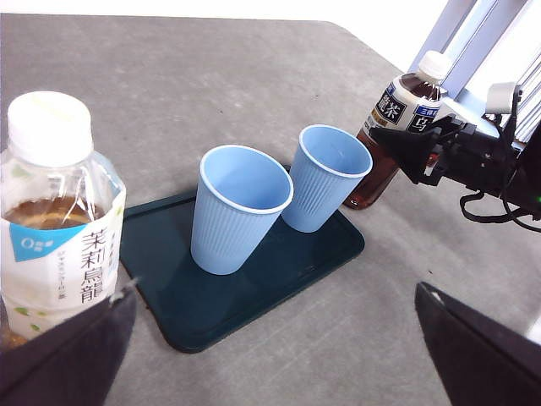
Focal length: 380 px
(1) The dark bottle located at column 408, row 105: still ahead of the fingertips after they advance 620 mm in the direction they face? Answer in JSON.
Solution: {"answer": false}
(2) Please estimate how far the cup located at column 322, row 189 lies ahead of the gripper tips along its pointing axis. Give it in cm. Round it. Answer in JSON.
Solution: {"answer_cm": 28}
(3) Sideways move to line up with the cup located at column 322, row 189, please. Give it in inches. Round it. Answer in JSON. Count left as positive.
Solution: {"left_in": -2}
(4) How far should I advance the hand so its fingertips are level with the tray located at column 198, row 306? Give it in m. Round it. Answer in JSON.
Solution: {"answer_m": 0.19}
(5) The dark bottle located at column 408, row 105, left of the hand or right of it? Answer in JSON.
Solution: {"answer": "right"}
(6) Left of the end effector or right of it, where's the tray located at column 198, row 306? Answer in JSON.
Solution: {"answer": "left"}
